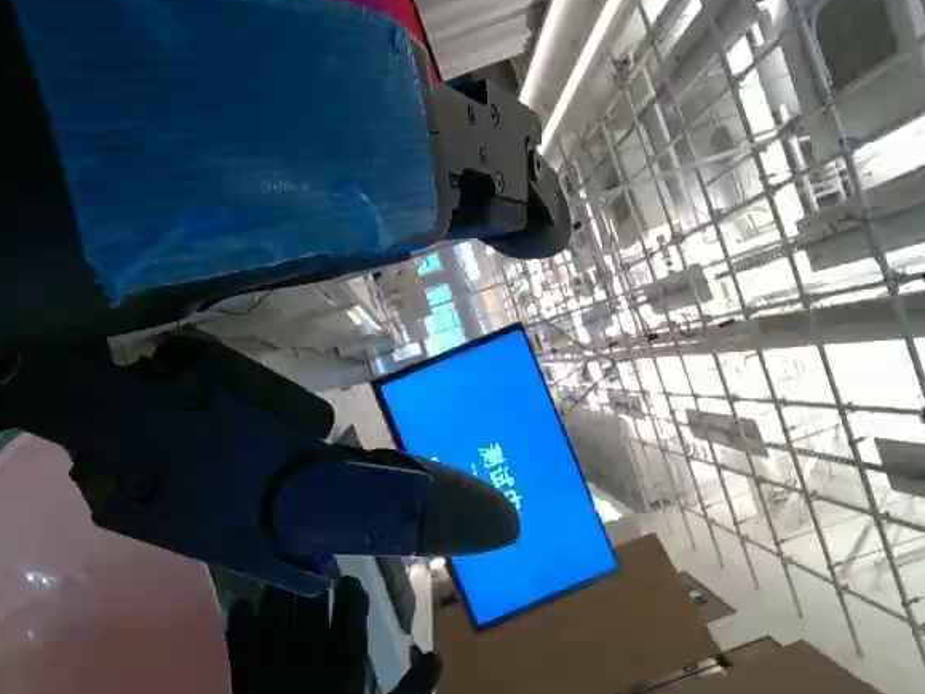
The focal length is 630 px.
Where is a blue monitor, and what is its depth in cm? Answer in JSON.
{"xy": [472, 408], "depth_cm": 131.2}
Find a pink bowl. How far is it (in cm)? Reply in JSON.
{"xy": [85, 630], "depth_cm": 33.2}
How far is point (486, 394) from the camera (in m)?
1.317
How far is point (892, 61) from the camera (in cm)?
239.9
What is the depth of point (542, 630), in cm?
341.8
